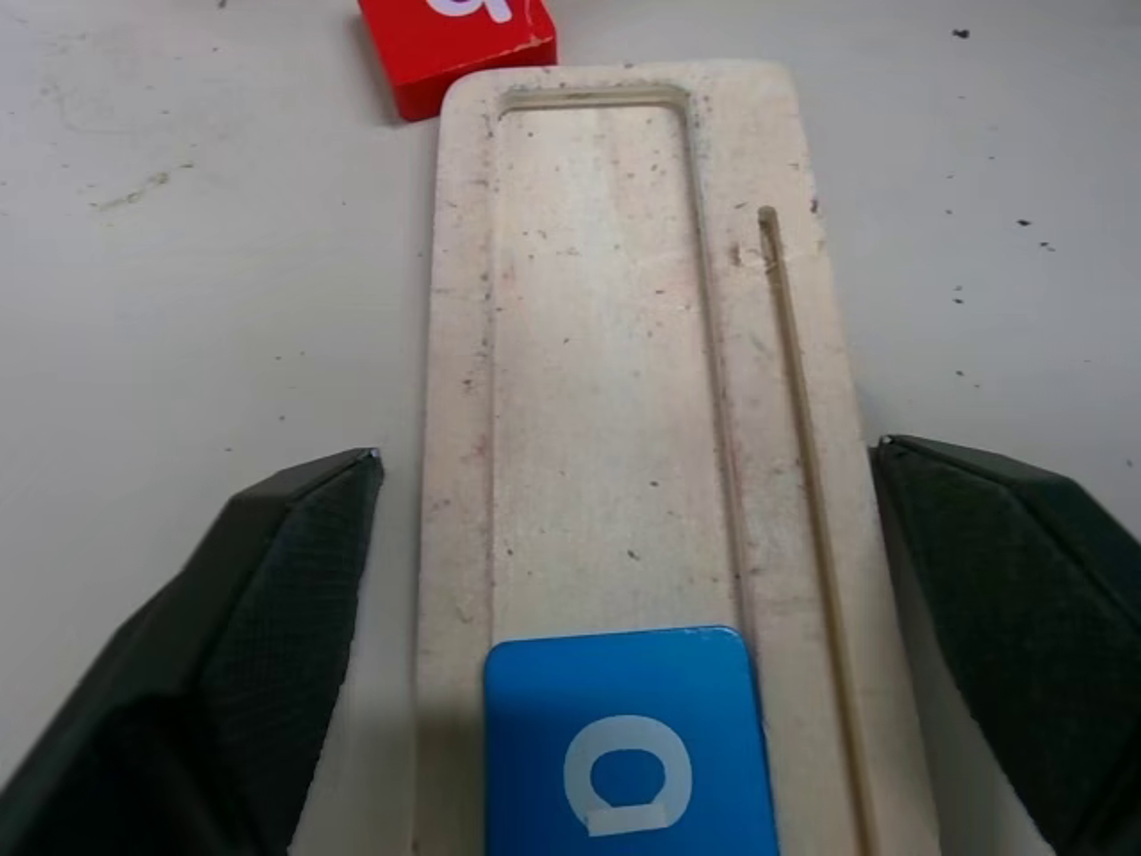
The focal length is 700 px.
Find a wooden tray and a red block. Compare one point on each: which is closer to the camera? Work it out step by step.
Wooden tray: pixel (648, 459), depth ≈ 9.7 cm
Red block: pixel (430, 43), depth ≈ 11.8 cm
Compare the depths: 9.7 < 11.8
Closer: wooden tray
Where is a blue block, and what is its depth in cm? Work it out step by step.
Location: (628, 744)
Opposite edges: (488, 744), (762, 741)
Apparent size = sqrt((762 - 488)^2 + (744 - 741)^2) = 274 px
True size ≈ 3.1 cm
Distance from the camera = focal length * true size / apparent size = 700 * 3.1 / 274 = 7.9 cm
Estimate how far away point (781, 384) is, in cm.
9.7
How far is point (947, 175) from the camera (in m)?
0.12
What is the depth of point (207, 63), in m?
0.13
